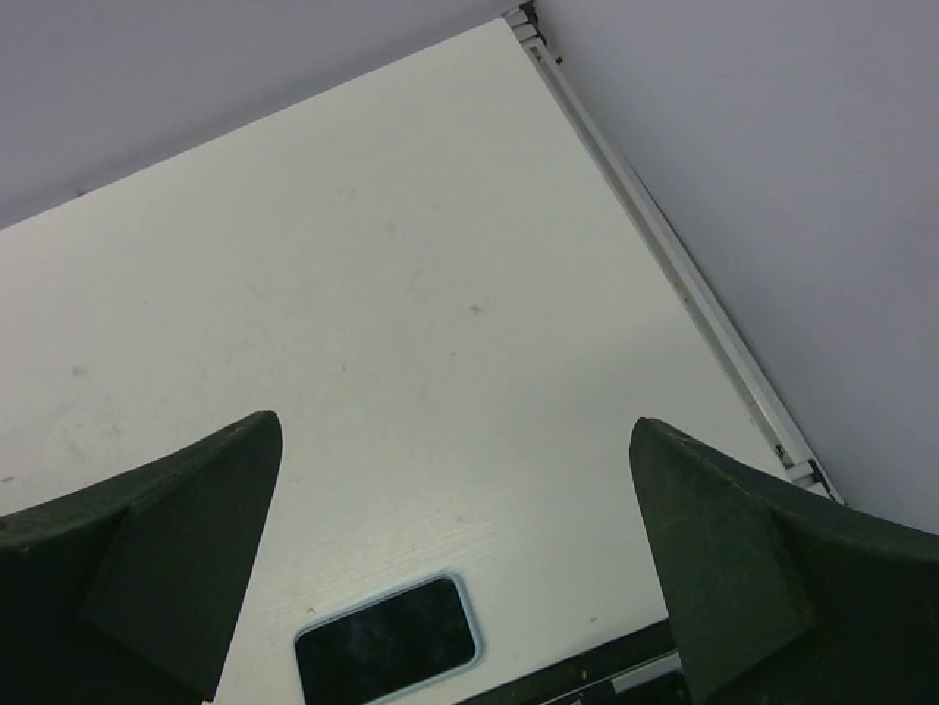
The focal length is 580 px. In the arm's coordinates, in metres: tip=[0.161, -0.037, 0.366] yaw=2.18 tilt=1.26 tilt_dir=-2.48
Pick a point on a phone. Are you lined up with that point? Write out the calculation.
Phone: at (389, 646)
Spot straight below the gripper: (540, 538)
Error right in the picture ≈ -0.126 m
Error up in the picture ≈ -0.085 m
Picture right, in the arm's axes = (cos(yaw), sin(yaw)) = (cos(2.18), sin(2.18)) = (-0.572, 0.820)
Picture up, in the arm's axes = (-sin(yaw), cos(yaw)) = (-0.820, -0.572)
Move = error right · picture right + error up · picture up = -0.126 · (-0.572, 0.820) + (-0.085) · (-0.820, -0.572) = (0.142, -0.055) m
Goal = tip + move = (0.161, -0.037) + (0.142, -0.055) = (0.303, -0.092) m
Length of the move = √(0.142² + (-0.055)²) = 0.152 m
Lined up (within 0.02 m)? 0.152 ≥ 0.02, so no
